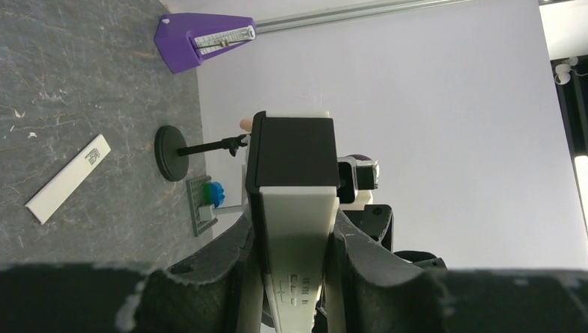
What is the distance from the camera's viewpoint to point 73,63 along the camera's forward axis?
0.43 metres

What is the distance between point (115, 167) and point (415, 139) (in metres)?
0.69

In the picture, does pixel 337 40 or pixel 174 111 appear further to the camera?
pixel 337 40

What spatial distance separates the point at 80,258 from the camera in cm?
39.9

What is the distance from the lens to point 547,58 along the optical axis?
2.700 ft

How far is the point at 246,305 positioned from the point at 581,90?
105.36 inches

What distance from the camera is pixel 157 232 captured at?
22.91 inches

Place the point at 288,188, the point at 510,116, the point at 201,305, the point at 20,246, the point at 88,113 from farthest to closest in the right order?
the point at 510,116, the point at 88,113, the point at 20,246, the point at 288,188, the point at 201,305

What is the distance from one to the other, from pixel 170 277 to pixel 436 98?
0.92 m

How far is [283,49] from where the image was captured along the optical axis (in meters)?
0.89

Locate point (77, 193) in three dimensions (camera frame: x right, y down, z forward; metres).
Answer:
(-0.275, 0.035, 0.408)

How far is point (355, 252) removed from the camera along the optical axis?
0.08 m

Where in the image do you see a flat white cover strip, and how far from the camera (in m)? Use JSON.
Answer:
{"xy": [69, 178], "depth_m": 0.396}

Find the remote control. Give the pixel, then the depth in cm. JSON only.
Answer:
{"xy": [294, 232], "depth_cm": 9.5}

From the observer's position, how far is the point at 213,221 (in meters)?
0.81

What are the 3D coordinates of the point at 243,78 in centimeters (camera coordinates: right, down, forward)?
(-14.0, -24.7, 89.7)

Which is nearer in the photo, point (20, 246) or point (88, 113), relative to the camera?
point (20, 246)

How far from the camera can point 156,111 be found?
63.2 centimetres

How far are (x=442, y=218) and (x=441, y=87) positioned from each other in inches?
13.56
